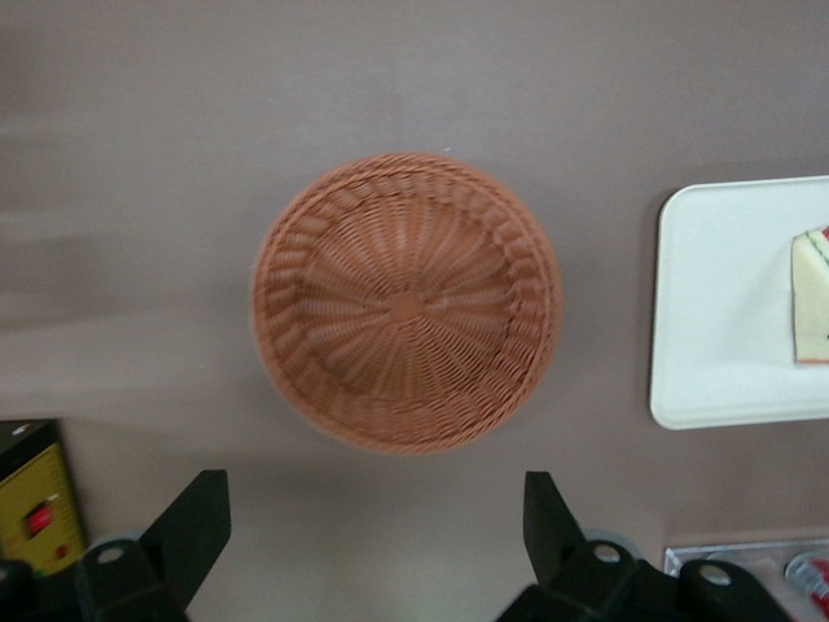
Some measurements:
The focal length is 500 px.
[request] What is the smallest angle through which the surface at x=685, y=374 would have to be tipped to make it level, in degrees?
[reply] 0
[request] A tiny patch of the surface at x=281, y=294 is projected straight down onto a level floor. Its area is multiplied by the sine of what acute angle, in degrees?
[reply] 30
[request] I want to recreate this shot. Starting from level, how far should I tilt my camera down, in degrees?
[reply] 76
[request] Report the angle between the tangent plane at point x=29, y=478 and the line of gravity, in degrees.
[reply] 2
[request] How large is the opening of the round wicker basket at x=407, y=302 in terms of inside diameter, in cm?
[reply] 27
